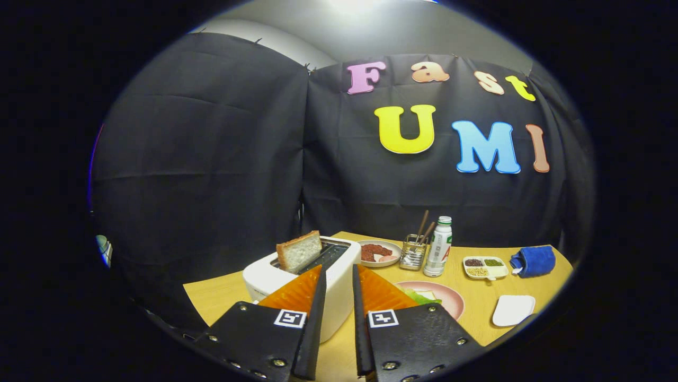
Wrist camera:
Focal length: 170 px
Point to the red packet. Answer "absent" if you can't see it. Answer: absent
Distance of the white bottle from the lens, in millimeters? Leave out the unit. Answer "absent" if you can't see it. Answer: 393
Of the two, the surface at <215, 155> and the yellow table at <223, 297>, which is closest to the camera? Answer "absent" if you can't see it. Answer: yellow table at <223, 297>
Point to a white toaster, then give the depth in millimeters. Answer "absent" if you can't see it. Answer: <260, 278>, 154 millimetres
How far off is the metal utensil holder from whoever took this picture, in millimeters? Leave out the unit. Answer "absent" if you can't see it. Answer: 483
